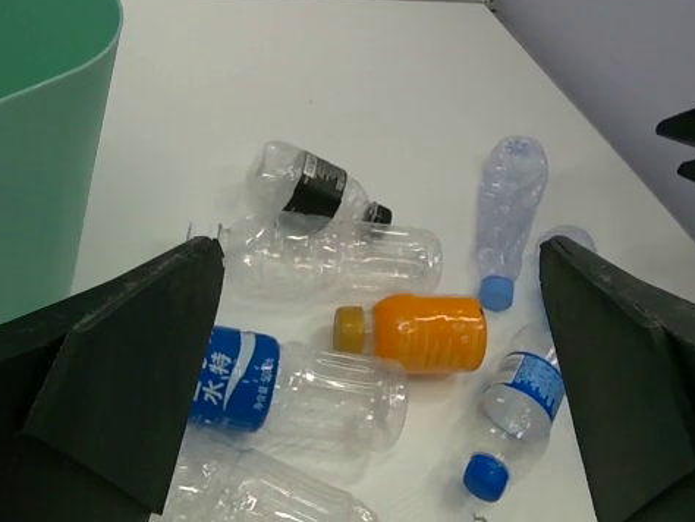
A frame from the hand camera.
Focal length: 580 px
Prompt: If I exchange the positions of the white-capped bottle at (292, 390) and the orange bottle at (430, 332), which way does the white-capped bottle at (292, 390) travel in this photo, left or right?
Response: Right.

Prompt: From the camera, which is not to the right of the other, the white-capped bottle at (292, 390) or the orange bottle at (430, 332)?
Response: The white-capped bottle.

